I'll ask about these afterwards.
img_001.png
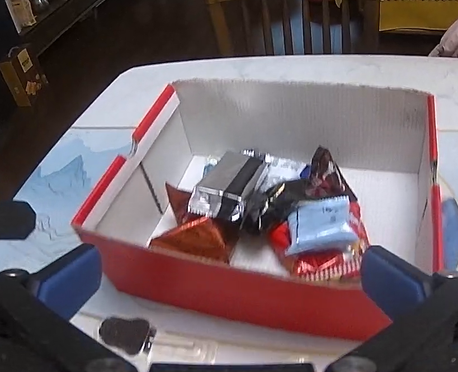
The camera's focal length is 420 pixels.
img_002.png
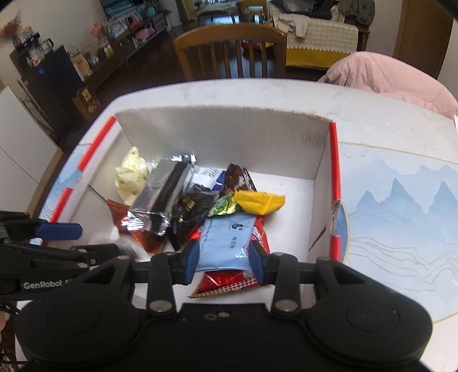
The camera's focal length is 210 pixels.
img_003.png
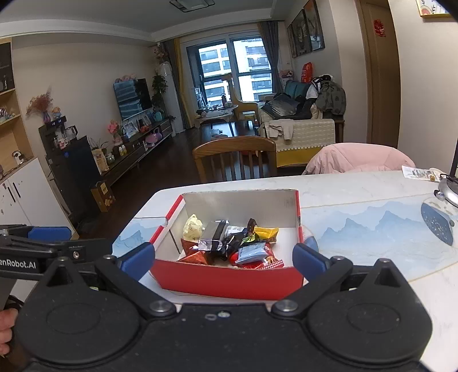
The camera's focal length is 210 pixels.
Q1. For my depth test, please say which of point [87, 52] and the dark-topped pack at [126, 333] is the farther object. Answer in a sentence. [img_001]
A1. I'd go with point [87, 52].

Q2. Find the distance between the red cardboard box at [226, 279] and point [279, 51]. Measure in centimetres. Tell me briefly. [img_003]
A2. Best guess: 500.4 centimetres.

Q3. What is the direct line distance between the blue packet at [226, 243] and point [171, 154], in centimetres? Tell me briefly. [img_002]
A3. Somewhere around 17.0 centimetres.

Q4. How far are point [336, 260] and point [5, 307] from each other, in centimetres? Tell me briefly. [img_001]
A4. Somewhere around 29.8 centimetres.

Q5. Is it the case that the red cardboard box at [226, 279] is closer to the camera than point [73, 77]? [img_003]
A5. yes

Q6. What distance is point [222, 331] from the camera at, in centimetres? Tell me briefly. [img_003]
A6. Close to 4.7 centimetres.

